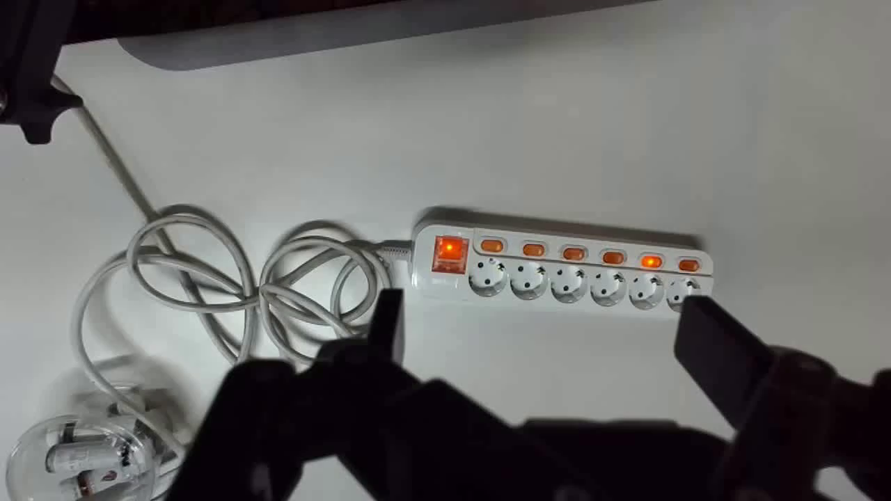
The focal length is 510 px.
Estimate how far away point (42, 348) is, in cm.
48.5
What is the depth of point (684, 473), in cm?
8.5
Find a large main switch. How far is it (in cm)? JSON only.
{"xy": [450, 253], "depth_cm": 49.0}
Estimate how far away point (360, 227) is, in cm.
50.9
